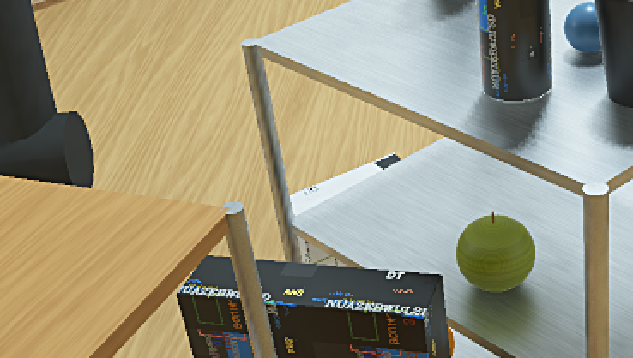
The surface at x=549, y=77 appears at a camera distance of 788 mm.
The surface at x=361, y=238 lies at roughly 1010 mm from the camera.
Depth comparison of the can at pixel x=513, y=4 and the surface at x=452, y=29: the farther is the surface at x=452, y=29.
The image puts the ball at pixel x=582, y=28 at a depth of 826 mm.
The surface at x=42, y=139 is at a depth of 1201 mm.
